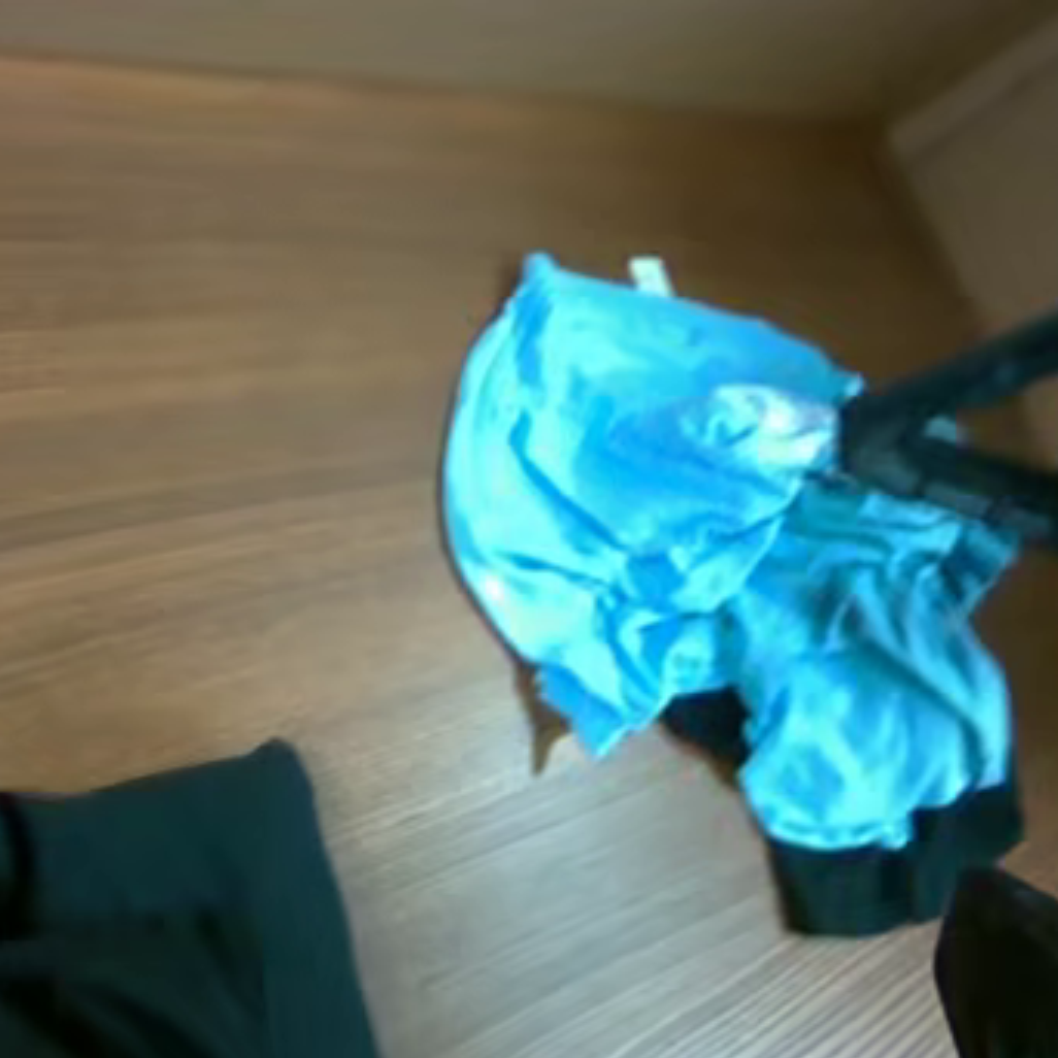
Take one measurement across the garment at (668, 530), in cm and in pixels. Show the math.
Actual size ~ 32.2 cm
Opposite edges: (454, 422), (1008, 704)
Size in the image = sqrt((1008 - 454)**2 + (704 - 422)**2) = 622 px
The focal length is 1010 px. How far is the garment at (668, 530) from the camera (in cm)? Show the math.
Distance = focal length * actual size / size in the image = 1010 * 32.2 / 622 = 52.3 cm
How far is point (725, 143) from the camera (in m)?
0.72
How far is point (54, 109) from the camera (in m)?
0.45
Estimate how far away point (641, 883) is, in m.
0.47
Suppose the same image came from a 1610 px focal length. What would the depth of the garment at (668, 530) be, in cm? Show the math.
Distance = focal length * actual size / size in the image = 1610 * 32.2 / 622 = 83.3 cm
